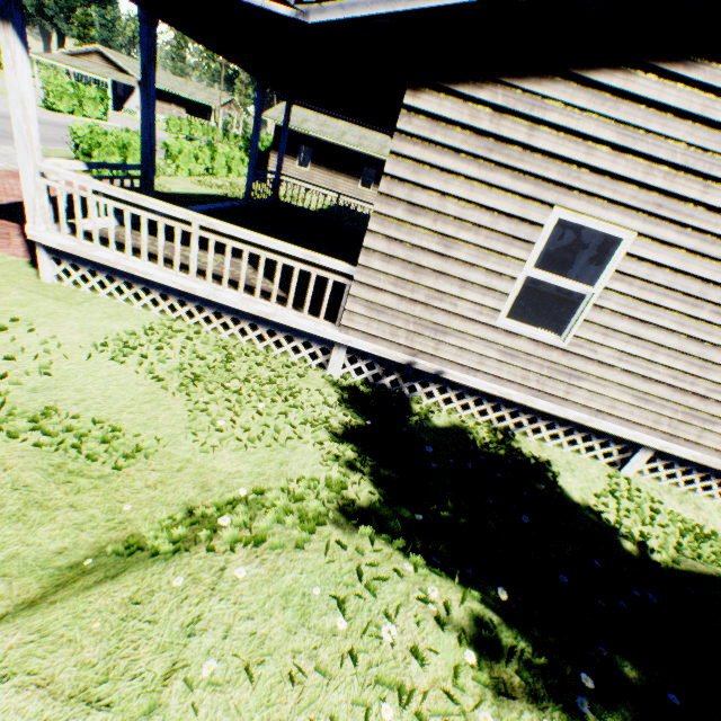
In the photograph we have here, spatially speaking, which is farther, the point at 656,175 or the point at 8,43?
the point at 8,43

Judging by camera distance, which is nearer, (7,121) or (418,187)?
(418,187)

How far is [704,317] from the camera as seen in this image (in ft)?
15.1

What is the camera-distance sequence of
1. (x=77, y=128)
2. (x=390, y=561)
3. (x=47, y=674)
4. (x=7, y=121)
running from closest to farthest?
(x=47, y=674) → (x=390, y=561) → (x=77, y=128) → (x=7, y=121)

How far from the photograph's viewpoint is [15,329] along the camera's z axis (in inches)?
184

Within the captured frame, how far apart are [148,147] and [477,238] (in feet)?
22.1

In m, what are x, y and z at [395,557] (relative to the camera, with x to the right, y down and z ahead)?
(0.30, 1.64, 3.01)

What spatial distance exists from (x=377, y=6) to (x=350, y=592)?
16.3 feet

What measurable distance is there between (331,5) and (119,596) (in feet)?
16.6

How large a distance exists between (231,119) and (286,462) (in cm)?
9384

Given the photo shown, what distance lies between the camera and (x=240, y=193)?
20.3 meters

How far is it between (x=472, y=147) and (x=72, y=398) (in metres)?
5.34

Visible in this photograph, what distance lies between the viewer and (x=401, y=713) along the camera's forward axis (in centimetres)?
196

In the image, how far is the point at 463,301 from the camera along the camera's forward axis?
197 inches

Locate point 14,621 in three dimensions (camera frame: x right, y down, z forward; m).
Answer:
(-1.87, 1.41, 1.94)

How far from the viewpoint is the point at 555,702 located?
2.21 m

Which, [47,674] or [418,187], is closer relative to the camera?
[47,674]

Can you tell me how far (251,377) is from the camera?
5176 mm

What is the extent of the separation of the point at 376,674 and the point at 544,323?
965cm

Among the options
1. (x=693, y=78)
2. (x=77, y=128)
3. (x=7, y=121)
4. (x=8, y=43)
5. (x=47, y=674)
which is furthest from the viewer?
(x=7, y=121)

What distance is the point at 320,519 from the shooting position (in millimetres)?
2551

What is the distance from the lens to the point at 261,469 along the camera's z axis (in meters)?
3.89

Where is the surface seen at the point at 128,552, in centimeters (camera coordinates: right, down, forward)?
(-162, 134, 252)
